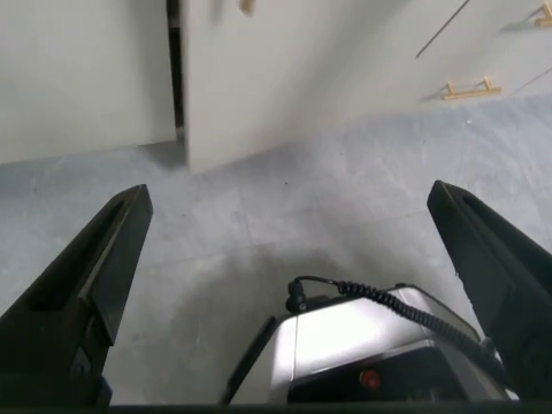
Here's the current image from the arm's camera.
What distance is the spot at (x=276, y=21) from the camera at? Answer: approx. 46.6 centimetres
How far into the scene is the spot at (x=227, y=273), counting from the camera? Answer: approx. 76.3 centimetres
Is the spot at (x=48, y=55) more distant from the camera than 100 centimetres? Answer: nope
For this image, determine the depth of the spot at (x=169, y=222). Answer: approx. 76.5 centimetres
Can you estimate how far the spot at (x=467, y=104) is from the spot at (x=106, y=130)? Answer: approx. 90.3 centimetres
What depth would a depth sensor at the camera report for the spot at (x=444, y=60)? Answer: approx. 67.6 centimetres
